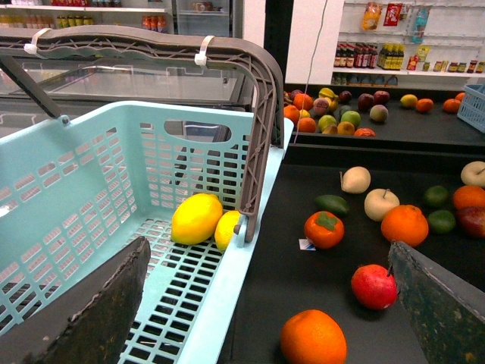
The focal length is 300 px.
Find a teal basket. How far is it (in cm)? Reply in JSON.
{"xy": [92, 183], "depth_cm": 41.1}
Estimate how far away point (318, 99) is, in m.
1.493
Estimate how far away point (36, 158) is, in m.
0.333
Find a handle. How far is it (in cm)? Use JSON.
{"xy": [125, 42], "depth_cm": 21.5}
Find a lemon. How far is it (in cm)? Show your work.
Pixel: (195, 218)
Endpoints: (197, 194), (197, 243)
Apparent size = 243 − 194 = 49 px
True size ≈ 7.2 cm
Depth = focal length × true size / apparent size = 300 × 7.2 / 49 = 44.1 cm
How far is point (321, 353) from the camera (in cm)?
41.9
